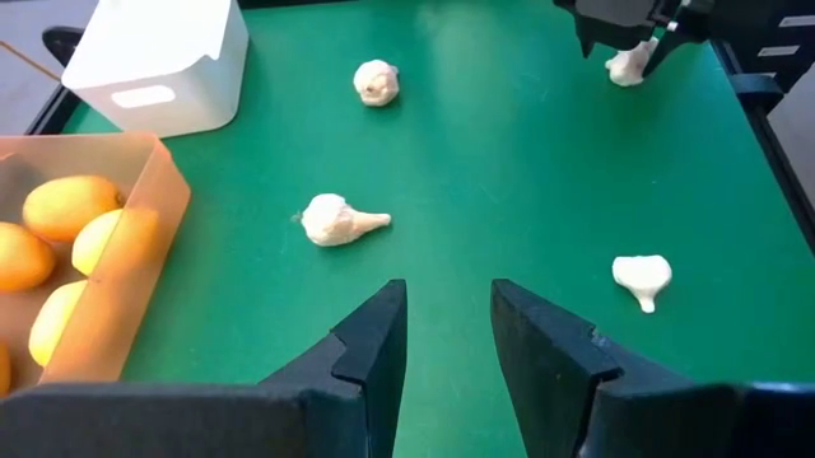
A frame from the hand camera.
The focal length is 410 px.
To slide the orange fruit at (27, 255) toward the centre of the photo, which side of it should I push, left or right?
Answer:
left
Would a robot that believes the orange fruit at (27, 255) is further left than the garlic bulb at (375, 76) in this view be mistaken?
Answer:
no
